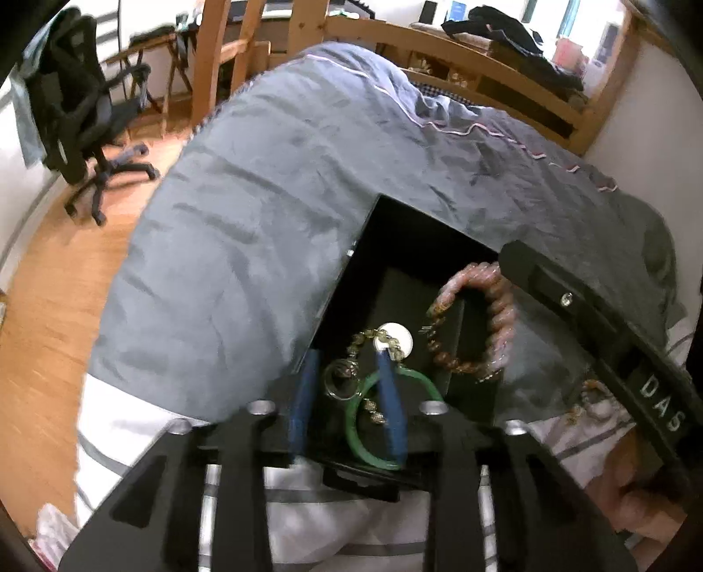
how far away is the spot at (522, 214) from the camera in this shot
Answer in cm. Just the number. -> 31.7
what is distance of the spot at (220, 360) to the camera
Answer in cm. Just the number. -> 14.7
Range to the spot at (400, 190)? Answer in cm. Just the number. -> 27.4
Quick one: the spot at (173, 231) or the spot at (453, 193), which is farther out from the camera? -> spot at (453, 193)
is the spot at (354, 156) closer than 15 cm to the camera -> No.
